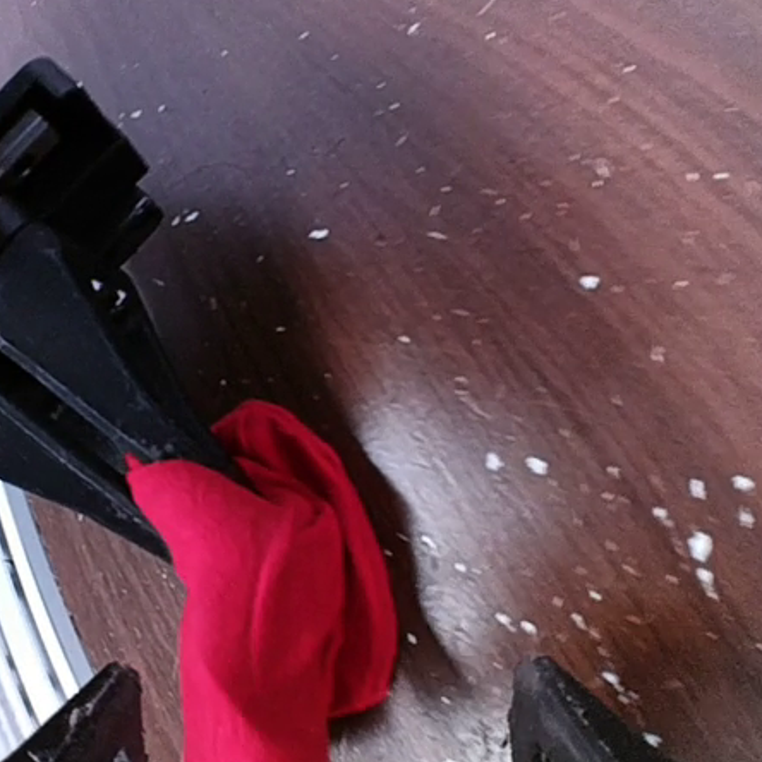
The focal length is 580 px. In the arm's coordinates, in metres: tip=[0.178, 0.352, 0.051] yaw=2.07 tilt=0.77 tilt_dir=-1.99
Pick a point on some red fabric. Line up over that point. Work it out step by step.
Red fabric: at (289, 628)
Where the gripper would land: (416, 641)
Gap right in the picture: about -0.015 m
Gap up in the picture: about 0.008 m
Picture right, in the arm's axes = (cos(yaw), sin(yaw)) = (cos(2.07), sin(2.07)) = (-0.479, 0.878)
Picture up, in the arm's axes = (-sin(yaw), cos(yaw)) = (-0.878, -0.479)
Move = gap right * picture right + gap up * picture up = -0.015 * (-0.479, 0.878) + 0.008 * (-0.878, -0.479) = (0.000, -0.017) m
Goal = tip + move = (0.178, 0.352) + (0.000, -0.017) = (0.178, 0.335) m
Length of the move = sqrt(0.000^2 + (-0.017)^2) = 0.017 m
Lined up already (within 0.02 m)? 0.017 < 0.02, so yes
